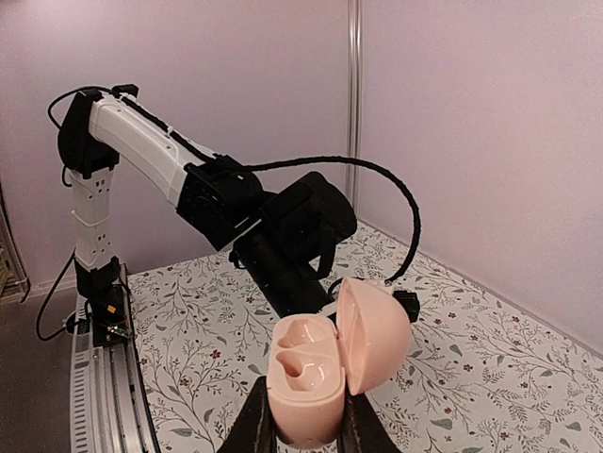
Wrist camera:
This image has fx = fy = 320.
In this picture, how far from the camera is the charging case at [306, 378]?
7.7 cm
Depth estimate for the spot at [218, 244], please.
30.9 cm
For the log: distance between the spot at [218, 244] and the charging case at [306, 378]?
24.7 cm
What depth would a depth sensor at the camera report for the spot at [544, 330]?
49.6 cm
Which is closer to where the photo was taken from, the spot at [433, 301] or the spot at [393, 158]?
the spot at [433, 301]
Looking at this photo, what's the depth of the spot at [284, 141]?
89.1 cm
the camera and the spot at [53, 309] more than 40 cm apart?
yes
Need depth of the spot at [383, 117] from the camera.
86.6 cm
